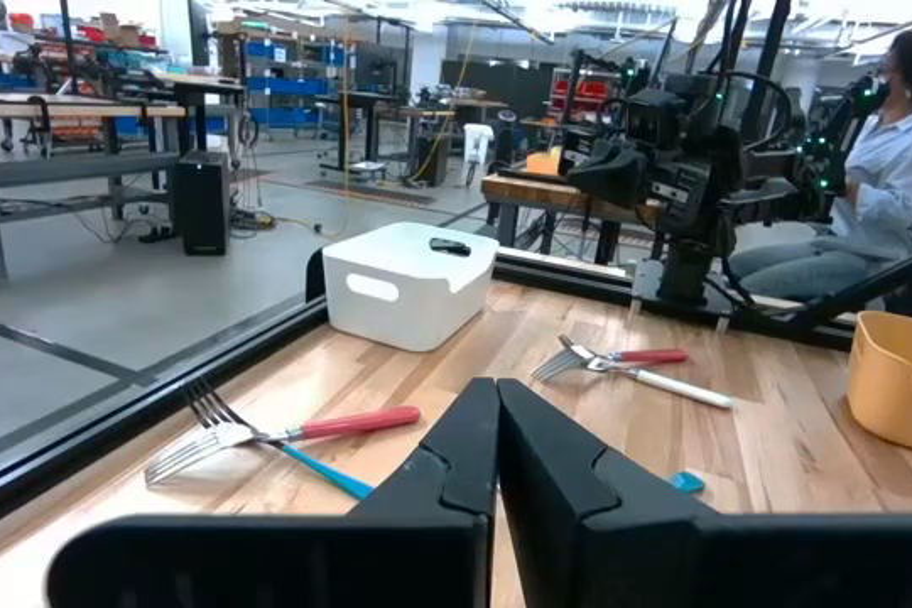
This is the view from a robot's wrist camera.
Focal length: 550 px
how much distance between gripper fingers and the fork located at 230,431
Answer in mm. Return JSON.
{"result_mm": 333}
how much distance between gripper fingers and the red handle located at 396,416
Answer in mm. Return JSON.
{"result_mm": 326}
